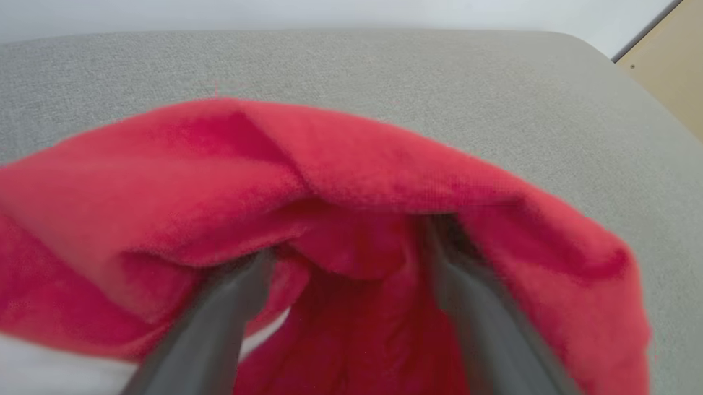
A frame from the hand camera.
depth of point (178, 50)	26 centimeters
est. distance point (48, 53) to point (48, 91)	4 centimeters
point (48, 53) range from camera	23 centimeters
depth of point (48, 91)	21 centimeters
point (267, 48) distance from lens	29 centimeters
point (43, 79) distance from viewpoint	21 centimeters
